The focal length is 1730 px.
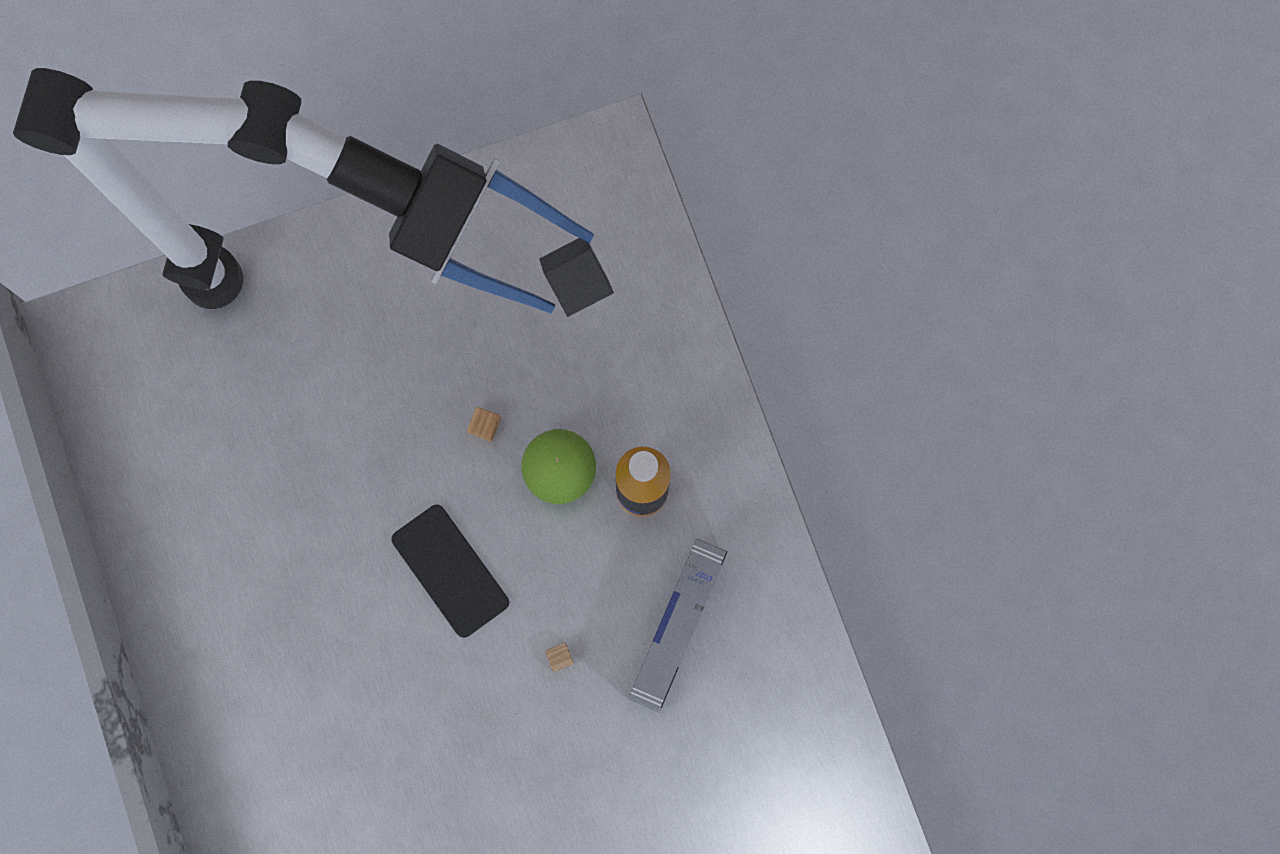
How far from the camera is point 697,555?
6.149ft

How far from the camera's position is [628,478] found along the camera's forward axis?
1.826 m

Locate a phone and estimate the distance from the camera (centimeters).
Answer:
(450, 571), 194.2 centimeters

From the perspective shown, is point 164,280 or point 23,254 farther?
point 23,254

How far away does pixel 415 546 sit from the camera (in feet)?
6.388

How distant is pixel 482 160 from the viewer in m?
2.043

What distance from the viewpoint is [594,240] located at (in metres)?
2.025

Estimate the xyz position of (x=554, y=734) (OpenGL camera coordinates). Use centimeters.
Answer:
(-9.5, -34.0, -191.7)

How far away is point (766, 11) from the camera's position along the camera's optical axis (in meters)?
2.947

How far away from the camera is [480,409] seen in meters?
1.962

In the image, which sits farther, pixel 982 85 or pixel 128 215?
pixel 982 85

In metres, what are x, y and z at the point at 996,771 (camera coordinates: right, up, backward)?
(0.557, -0.539, -2.708)

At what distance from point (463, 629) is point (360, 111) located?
1.265 m

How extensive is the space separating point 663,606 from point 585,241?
19.31 inches

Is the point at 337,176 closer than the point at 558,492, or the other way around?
the point at 337,176

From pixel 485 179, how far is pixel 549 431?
419 millimetres

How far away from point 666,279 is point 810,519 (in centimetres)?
86.4

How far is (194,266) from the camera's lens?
1891mm
